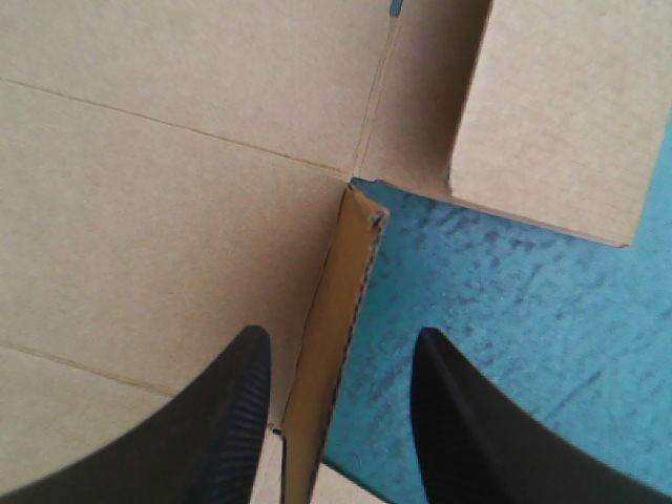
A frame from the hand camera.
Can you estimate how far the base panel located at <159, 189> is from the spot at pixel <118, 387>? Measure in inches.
3.0
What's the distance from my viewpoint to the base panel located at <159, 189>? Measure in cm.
19.2
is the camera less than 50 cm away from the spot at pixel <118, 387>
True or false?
true
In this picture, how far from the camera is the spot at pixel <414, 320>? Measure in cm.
19.2
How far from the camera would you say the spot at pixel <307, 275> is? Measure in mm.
192
